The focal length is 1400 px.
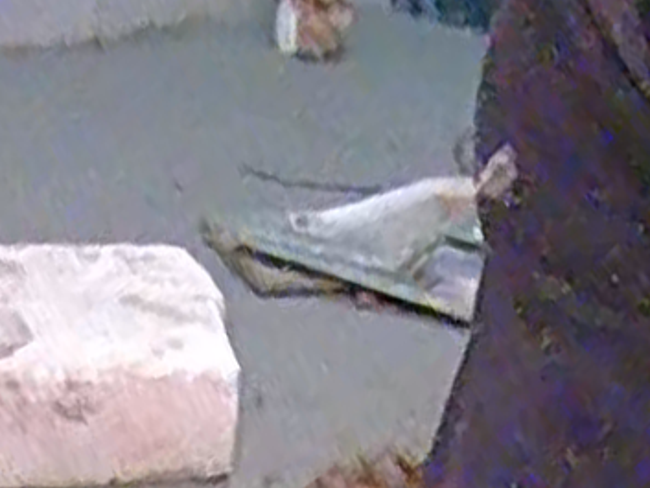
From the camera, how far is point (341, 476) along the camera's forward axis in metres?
0.84

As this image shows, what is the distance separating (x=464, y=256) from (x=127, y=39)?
0.77 metres

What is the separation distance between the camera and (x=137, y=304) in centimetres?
86.7

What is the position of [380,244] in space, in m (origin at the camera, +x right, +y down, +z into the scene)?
(0.044, 0.000, 1.128)

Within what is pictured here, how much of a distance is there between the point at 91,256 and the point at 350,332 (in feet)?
0.74

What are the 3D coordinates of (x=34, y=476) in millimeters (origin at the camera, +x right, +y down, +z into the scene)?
(-161, 129, 767)

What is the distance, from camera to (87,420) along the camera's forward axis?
0.77 meters

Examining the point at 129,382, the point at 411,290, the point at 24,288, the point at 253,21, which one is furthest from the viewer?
the point at 253,21

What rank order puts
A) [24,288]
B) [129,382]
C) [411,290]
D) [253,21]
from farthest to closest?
[253,21]
[411,290]
[24,288]
[129,382]

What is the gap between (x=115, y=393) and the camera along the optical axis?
763 millimetres

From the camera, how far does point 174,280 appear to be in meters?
0.90

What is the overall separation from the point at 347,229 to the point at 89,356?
1.330 ft

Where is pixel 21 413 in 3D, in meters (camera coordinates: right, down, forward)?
(-0.167, 0.093, 0.759)

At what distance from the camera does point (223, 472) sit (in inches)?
31.59

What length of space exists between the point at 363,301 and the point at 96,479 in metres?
0.35

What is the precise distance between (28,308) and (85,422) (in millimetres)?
95

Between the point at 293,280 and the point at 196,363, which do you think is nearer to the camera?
the point at 196,363

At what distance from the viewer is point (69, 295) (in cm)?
85.8

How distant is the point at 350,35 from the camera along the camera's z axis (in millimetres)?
1975

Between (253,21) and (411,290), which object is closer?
(411,290)

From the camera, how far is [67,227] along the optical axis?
179.2cm

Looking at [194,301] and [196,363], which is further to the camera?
[194,301]

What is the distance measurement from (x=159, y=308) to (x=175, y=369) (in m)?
0.10
